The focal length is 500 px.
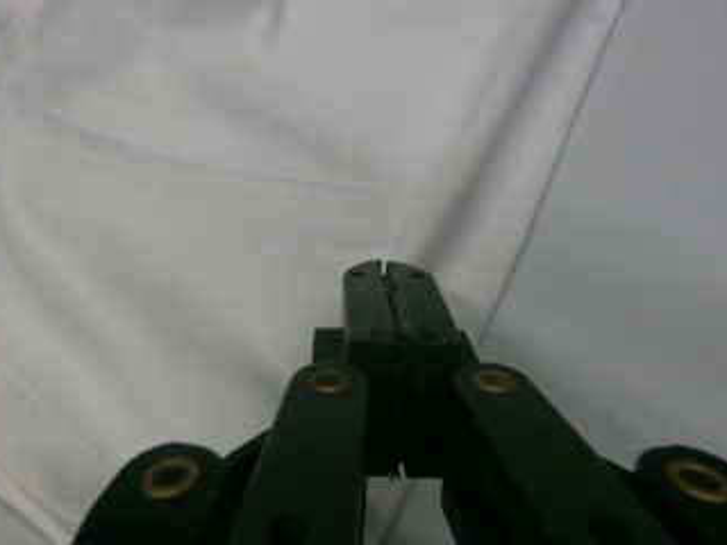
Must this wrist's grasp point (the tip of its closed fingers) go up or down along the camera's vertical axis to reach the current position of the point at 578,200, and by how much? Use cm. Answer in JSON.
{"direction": "up", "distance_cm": 2.4}

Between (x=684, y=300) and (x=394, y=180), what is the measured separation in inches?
3.02

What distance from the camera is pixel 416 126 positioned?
14.4 cm

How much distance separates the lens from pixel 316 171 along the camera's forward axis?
147 millimetres

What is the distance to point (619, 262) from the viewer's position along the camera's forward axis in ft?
0.391

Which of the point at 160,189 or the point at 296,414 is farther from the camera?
the point at 160,189

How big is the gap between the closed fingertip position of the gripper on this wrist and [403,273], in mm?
15

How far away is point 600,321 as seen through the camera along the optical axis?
4.48 inches

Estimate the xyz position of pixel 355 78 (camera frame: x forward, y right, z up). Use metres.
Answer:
(0.150, -0.003, 0.059)

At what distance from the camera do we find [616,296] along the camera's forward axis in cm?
11.6

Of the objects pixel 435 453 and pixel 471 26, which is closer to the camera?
pixel 435 453

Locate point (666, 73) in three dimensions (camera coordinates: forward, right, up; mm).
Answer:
(140, 84, 55)

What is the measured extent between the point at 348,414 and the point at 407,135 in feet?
0.330

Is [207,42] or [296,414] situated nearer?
[296,414]

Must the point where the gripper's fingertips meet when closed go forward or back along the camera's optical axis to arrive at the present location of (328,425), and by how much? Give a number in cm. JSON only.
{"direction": "back", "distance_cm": 5.3}

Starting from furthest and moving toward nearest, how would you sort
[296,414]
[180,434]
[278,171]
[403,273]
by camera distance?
[278,171] > [180,434] > [403,273] > [296,414]

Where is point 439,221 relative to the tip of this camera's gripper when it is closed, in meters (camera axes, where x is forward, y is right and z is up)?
(0.018, 0.016, 0.020)

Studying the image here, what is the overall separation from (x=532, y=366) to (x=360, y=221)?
2.28 inches

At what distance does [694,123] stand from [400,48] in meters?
0.084

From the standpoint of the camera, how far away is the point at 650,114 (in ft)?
0.443

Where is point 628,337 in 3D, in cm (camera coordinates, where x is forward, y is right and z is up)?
(11.2, 5.9, -1.4)

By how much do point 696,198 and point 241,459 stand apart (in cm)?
12.3

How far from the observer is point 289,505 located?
48 mm

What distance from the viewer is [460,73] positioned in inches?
5.84

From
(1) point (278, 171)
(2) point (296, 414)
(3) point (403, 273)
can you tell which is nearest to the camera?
(2) point (296, 414)

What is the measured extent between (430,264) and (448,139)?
41 millimetres

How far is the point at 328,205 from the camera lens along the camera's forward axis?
0.143 m
